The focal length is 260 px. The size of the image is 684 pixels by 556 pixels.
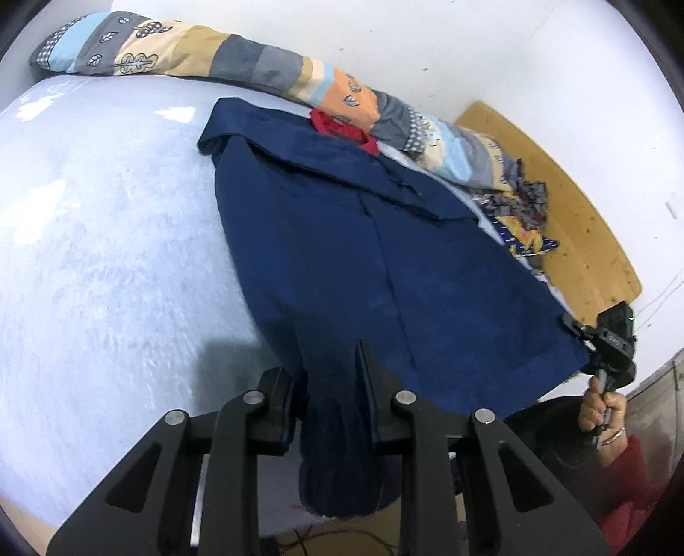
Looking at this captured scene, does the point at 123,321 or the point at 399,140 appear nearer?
the point at 123,321

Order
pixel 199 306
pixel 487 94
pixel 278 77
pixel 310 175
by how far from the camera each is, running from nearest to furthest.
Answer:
pixel 199 306 < pixel 310 175 < pixel 278 77 < pixel 487 94

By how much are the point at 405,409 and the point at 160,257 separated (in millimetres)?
183

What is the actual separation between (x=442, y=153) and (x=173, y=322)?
87.6 cm

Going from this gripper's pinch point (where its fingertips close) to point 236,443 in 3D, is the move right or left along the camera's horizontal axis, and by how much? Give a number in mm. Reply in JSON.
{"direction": "left", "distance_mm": 24}

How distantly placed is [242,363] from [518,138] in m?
1.458

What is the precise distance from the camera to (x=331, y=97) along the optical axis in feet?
1.885

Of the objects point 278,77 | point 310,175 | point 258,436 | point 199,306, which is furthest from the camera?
point 278,77

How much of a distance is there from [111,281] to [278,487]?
0.167 m

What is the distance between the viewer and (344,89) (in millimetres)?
576

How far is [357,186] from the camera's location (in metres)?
0.311

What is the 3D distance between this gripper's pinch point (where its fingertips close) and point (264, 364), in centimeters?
5.2

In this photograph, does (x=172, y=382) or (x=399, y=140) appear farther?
(x=399, y=140)

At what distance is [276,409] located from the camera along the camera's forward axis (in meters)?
0.073

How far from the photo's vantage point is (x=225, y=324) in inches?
6.32

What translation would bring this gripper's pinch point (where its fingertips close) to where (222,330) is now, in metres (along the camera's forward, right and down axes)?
(0.026, -0.069, -0.002)

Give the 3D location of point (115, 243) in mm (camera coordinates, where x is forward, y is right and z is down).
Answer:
(148, -162, -28)

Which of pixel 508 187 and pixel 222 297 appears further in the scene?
pixel 508 187

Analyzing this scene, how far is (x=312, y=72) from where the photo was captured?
1.716 feet

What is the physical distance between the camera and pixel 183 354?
135 millimetres

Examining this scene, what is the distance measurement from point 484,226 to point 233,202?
0.776 metres

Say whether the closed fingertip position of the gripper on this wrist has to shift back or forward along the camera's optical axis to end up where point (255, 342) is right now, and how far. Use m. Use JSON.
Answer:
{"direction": "forward", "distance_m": 0.032}

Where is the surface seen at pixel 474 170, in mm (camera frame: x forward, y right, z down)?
(776, 514, -391)

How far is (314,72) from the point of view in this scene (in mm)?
527

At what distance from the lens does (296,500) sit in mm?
108

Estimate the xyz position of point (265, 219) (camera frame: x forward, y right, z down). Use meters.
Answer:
(0.186, -0.047, -0.045)

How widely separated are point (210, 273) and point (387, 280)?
153 mm
